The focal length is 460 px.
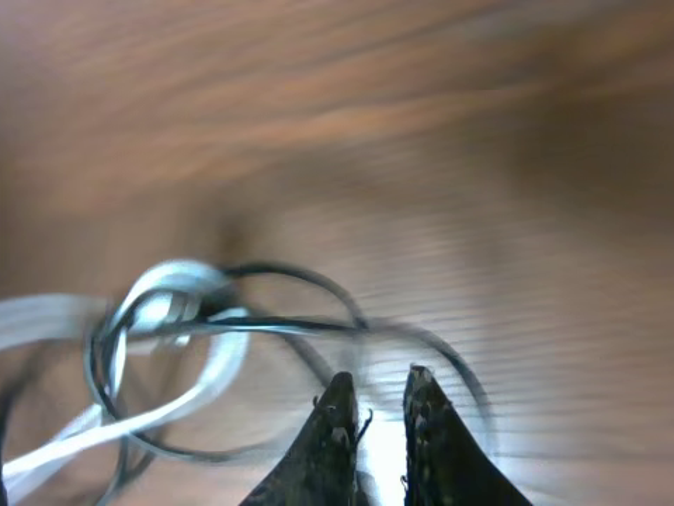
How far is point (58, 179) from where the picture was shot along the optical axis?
29.2 cm

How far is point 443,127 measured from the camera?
0.717 feet

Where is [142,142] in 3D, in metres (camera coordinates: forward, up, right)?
(0.273, 0.064, -0.112)

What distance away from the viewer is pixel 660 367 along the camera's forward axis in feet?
0.62

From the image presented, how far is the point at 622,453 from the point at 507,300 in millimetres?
84

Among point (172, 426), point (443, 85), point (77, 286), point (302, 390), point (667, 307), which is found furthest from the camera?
point (77, 286)

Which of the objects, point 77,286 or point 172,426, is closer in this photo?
point 172,426

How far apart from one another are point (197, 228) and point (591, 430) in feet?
0.73

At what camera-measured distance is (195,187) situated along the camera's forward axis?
26.2 cm

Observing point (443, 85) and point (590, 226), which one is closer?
point (590, 226)

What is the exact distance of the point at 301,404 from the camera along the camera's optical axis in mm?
242

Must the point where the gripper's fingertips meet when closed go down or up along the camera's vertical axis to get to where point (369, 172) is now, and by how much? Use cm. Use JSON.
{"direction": "up", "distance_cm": 7.5}

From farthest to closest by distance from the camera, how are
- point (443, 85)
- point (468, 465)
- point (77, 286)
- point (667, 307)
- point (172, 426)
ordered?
1. point (77, 286)
2. point (172, 426)
3. point (443, 85)
4. point (667, 307)
5. point (468, 465)

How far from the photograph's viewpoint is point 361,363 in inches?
9.10

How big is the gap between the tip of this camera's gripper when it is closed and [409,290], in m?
0.13

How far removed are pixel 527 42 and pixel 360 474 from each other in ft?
0.74

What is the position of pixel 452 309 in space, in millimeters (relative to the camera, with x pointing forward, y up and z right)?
(217, -27, 56)

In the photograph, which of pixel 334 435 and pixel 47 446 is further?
pixel 47 446

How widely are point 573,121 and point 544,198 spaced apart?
37 millimetres

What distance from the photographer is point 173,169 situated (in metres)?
0.27

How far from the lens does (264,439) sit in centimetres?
24.8

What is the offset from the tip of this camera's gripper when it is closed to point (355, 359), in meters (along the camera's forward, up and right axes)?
(0.138, -0.019, 0.003)

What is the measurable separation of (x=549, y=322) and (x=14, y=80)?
0.35 m

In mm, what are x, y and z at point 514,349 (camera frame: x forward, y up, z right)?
(208, -45, 84)

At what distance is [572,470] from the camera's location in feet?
0.66

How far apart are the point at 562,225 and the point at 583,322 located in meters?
0.04

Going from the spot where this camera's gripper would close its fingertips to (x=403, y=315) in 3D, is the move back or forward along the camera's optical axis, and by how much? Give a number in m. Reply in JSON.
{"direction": "forward", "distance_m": 0.130}
